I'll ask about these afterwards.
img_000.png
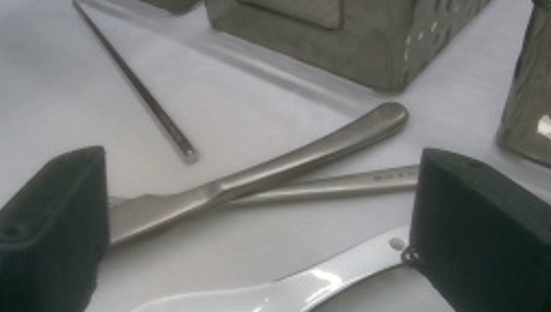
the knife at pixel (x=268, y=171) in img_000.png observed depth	23 cm.
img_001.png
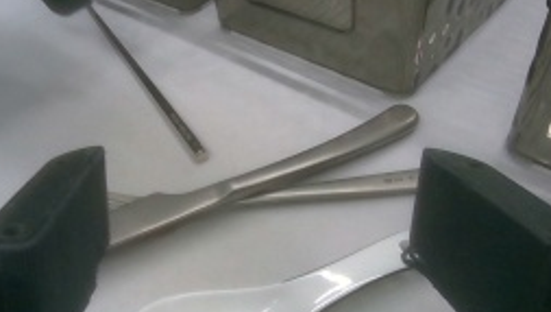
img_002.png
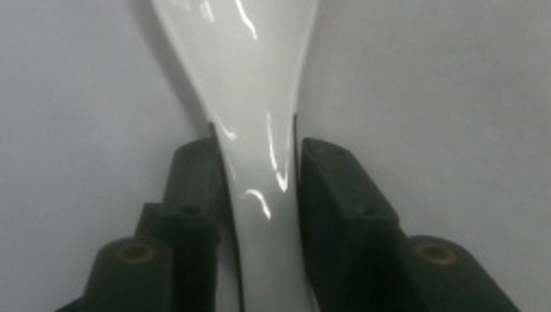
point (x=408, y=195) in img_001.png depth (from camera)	23 cm.
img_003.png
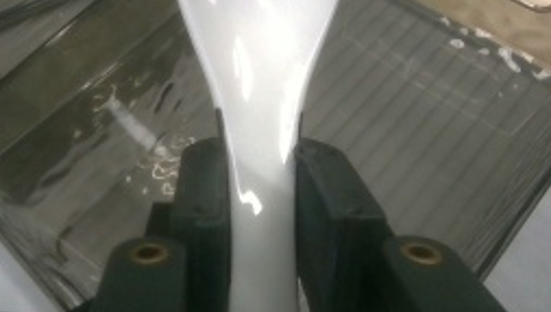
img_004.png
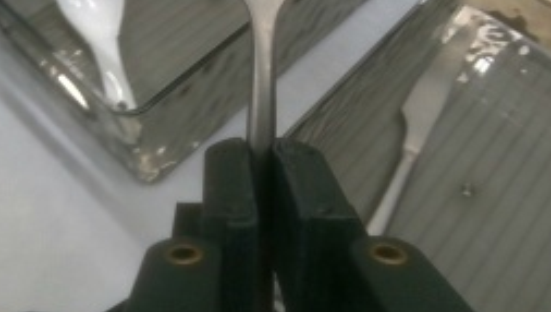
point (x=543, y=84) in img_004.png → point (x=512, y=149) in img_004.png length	6 cm.
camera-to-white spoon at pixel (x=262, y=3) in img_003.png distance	9 cm.
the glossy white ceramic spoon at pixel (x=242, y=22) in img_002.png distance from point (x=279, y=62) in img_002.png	1 cm.
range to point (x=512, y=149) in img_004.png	30 cm.
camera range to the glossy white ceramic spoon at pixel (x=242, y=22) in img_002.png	9 cm.
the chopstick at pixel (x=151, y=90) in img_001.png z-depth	29 cm.
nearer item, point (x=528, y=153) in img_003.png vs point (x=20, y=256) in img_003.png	Point (x=20, y=256) in img_003.png.
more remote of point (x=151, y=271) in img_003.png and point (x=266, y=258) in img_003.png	Point (x=266, y=258) in img_003.png.
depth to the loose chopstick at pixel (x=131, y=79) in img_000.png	30 cm.
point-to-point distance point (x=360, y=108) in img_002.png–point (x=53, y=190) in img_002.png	8 cm.
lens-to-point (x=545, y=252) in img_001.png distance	7 cm.
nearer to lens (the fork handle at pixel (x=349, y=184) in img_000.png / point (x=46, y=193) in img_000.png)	Point (x=46, y=193) in img_000.png.
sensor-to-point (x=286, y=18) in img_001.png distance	29 cm.
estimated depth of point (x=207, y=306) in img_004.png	6 cm.
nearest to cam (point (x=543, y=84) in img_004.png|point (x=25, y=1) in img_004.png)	Point (x=25, y=1) in img_004.png.
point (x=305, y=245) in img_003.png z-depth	9 cm.
